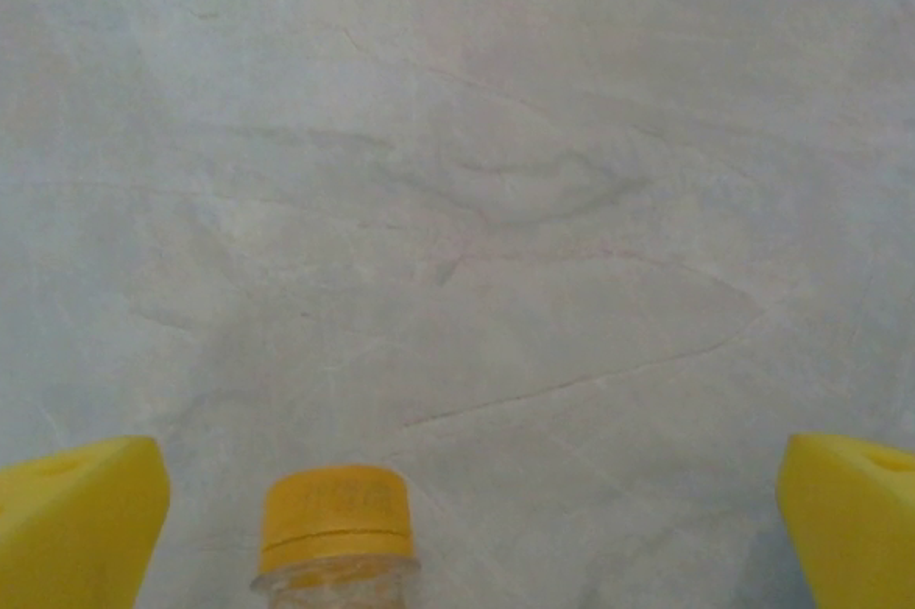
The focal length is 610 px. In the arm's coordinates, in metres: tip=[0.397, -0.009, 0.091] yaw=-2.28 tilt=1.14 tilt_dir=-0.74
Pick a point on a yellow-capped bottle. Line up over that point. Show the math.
Yellow-capped bottle: pixel (337, 536)
Going straight down, the gripper lands at: (454, 567)
Offset right in the image ≈ -0.024 m
Offset up in the image ≈ -0.003 m
Image right, in the arm's axes = (cos(yaw), sin(yaw)) = (cos(-2.28), sin(-2.28)) = (-0.651, -0.759)
Image up, in the arm's axes = (-sin(yaw), cos(yaw)) = (0.759, -0.651)
Move = offset right × image right + offset up × image up = -0.024 × (-0.651, -0.759) + (-0.003) × (0.759, -0.651) = (0.013, 0.020) m
Goal = tip + move = (0.397, -0.009) + (0.013, 0.020) = (0.410, 0.011) m
Length of the move = √(0.013² + 0.020²) = 0.024 m
Lined up to begin with (within 0.02 m)? 0.024 ≥ 0.02, so no
